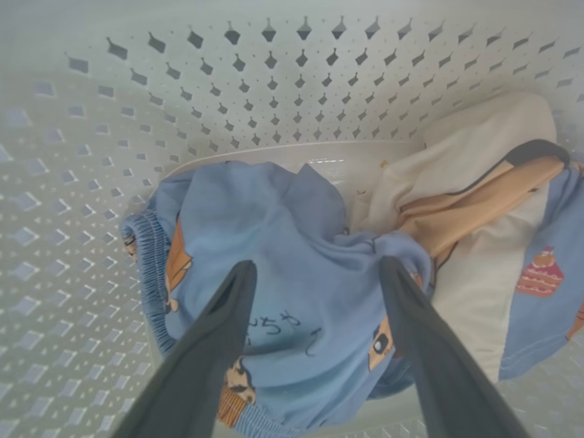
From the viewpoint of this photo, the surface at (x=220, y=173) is 16.7 centimetres away.
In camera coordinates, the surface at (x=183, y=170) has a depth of 17.2 centimetres.
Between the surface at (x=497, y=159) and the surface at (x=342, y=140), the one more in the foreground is the surface at (x=497, y=159).
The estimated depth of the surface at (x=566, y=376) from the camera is 15.8 centimetres.
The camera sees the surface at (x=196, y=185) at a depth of 16.6 centimetres.
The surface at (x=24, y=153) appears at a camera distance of 10.5 centimetres.
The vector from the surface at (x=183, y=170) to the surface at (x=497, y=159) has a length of 15.0 centimetres.
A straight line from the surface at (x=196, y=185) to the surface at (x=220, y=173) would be 1.3 centimetres long.
